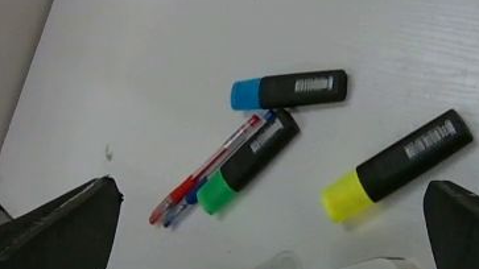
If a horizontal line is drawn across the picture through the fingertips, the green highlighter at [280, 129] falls above it.
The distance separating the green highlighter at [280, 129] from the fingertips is 24.6 centimeters.
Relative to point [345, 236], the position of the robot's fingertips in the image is higher.
